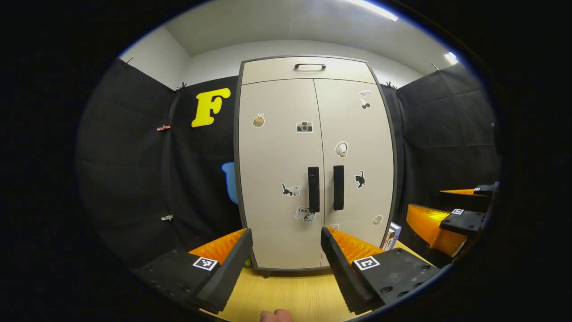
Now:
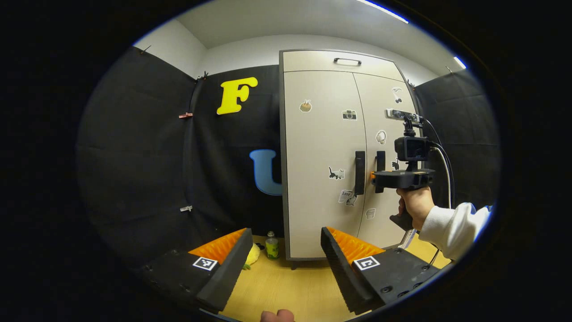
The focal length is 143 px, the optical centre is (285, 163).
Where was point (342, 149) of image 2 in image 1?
[296, 165]
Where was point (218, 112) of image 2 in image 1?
[192, 124]
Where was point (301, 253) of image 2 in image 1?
[270, 263]
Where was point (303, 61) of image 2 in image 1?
[262, 71]
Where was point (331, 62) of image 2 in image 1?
[291, 70]
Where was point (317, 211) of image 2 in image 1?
[275, 226]
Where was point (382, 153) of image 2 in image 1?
[340, 167]
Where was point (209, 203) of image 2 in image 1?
[188, 213]
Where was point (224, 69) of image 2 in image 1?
[202, 79]
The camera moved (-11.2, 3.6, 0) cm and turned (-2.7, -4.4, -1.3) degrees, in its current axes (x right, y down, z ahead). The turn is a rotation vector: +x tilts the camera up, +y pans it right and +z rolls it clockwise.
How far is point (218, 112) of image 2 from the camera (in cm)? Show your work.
In image 1: (192, 124)
Lens distortion: too large to triangulate
Depth ~ 84.2 cm
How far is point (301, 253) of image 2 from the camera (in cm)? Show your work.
In image 1: (270, 263)
Lens distortion: too large to triangulate
Depth ~ 46.7 cm
